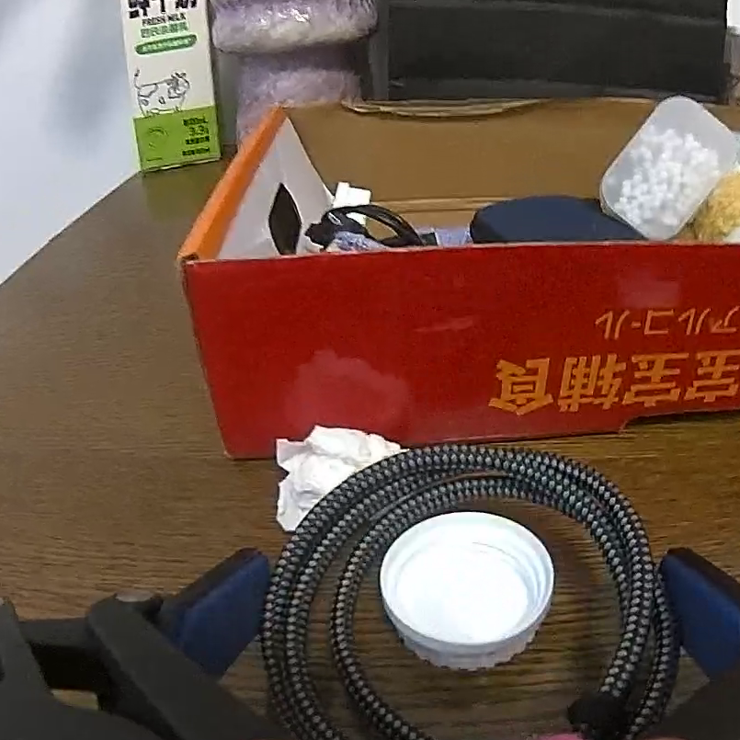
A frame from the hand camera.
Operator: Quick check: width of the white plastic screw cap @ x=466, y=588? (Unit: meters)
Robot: Maybe 0.040 m.
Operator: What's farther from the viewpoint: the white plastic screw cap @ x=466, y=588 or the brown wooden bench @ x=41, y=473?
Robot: The brown wooden bench.
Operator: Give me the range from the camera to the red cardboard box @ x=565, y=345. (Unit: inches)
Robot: The camera is 7.9 in from the red cardboard box @ x=565, y=345.
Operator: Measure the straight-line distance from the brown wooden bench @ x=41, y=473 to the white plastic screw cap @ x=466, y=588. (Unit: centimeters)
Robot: They're about 16.2 cm apart.
